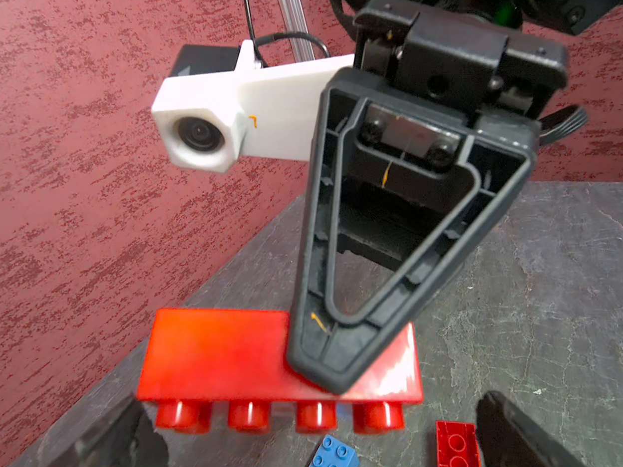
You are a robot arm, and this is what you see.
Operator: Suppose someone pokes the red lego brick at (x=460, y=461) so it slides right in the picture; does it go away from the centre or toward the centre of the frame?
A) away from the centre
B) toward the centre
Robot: A)
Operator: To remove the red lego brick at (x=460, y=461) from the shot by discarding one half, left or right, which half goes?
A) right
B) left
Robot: A)
